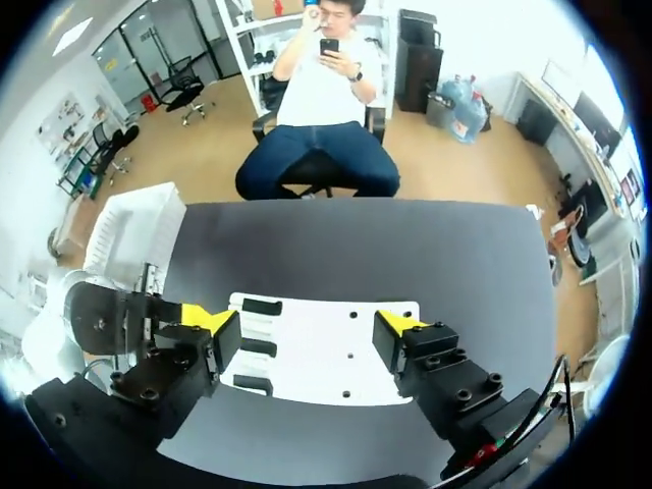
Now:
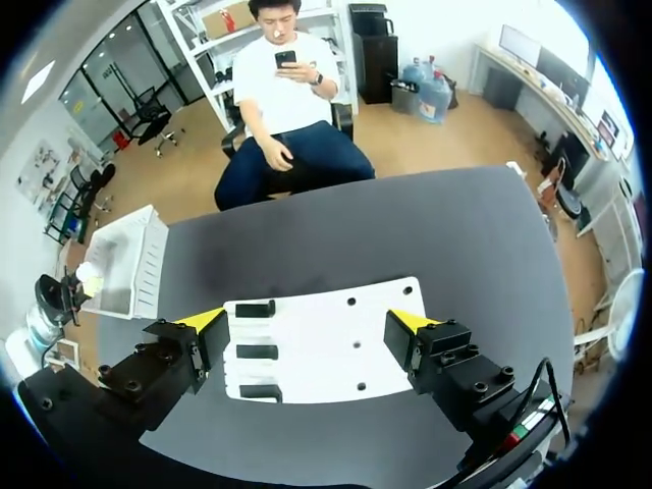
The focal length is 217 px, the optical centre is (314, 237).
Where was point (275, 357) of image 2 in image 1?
[273, 354]
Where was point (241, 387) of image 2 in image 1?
[235, 376]
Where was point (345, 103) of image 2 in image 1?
[380, 106]
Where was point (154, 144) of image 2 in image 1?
[182, 113]
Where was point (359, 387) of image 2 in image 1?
[344, 394]
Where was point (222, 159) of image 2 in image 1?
[250, 141]
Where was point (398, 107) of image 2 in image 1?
[431, 119]
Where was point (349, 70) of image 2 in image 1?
[390, 74]
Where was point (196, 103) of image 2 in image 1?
[230, 79]
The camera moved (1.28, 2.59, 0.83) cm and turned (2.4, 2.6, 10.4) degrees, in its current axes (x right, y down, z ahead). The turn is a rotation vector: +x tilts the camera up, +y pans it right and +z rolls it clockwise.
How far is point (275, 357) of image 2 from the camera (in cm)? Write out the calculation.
Match in image 1: (273, 354)
Lens distortion: too large to triangulate
Estimated depth ≈ 25.0 cm
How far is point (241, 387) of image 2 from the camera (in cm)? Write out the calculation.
Match in image 1: (235, 376)
Lens distortion: too large to triangulate
Estimated depth ≈ 23.1 cm
